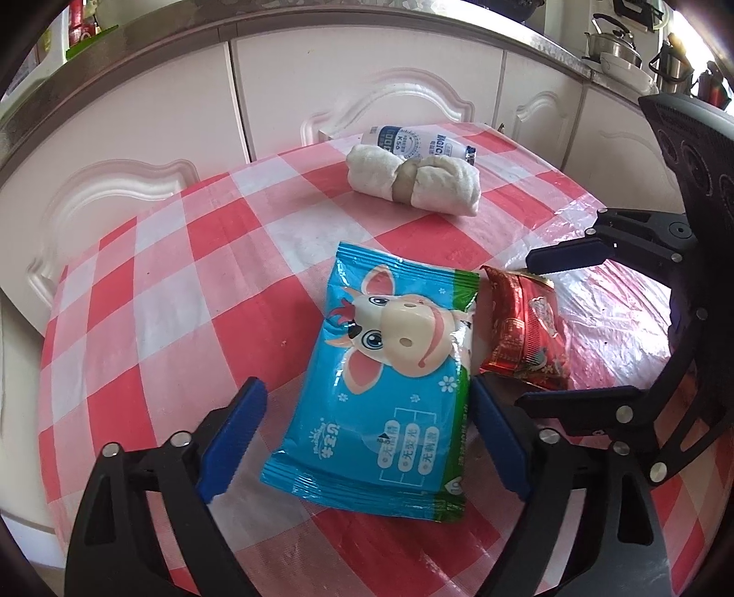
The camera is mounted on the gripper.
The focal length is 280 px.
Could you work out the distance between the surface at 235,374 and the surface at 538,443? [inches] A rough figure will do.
5
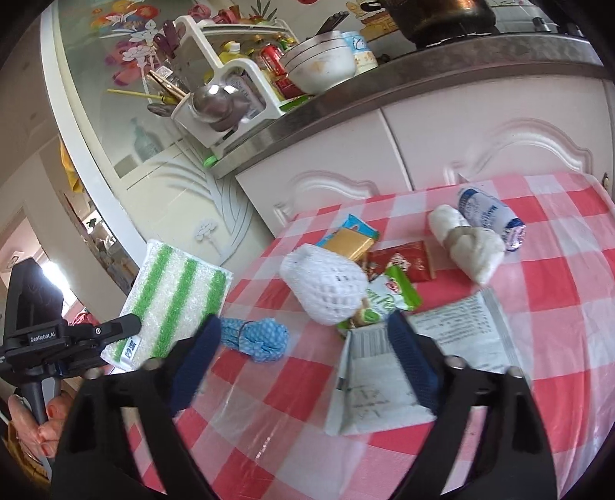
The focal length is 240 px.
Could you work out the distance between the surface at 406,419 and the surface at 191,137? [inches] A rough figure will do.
29
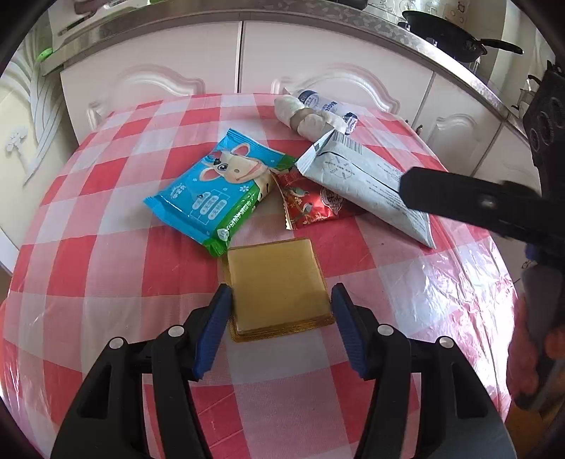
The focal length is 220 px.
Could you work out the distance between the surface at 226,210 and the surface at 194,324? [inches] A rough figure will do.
3
